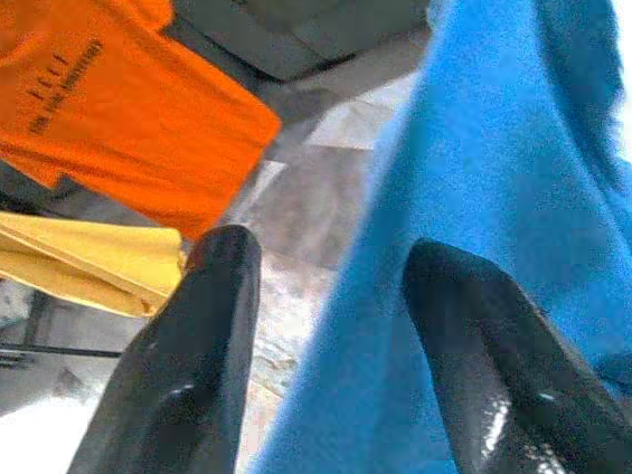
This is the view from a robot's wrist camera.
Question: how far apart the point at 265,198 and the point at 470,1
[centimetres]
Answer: 105.5

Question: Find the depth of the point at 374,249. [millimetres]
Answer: 89

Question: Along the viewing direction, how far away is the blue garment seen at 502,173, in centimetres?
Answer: 11.6

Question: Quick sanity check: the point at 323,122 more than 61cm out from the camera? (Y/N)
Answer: Y.

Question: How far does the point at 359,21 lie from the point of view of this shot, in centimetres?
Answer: 95.1

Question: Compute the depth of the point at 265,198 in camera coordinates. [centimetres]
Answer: 113.8

